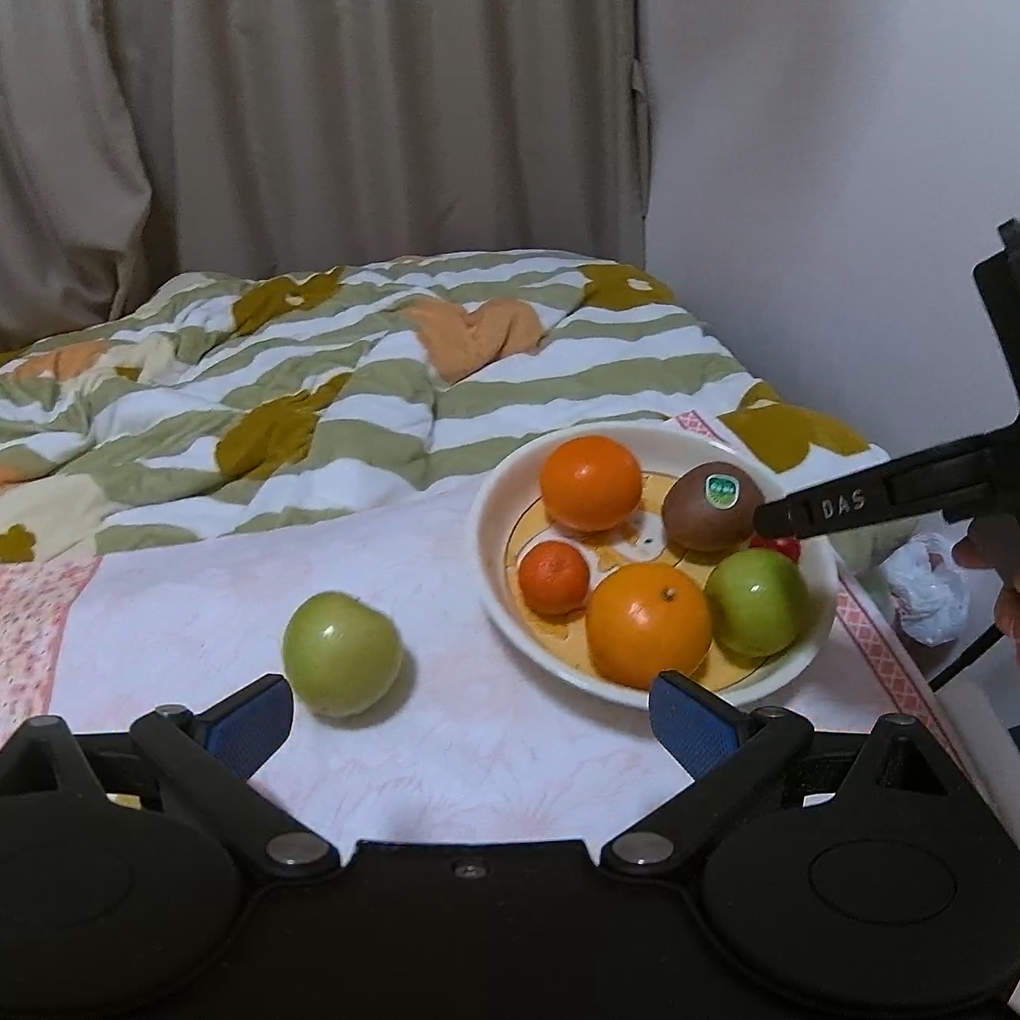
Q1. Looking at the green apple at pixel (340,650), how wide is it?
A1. 5 cm

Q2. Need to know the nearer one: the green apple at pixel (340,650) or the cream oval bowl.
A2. the green apple

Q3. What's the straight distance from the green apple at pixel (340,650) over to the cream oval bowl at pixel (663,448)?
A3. 24 cm

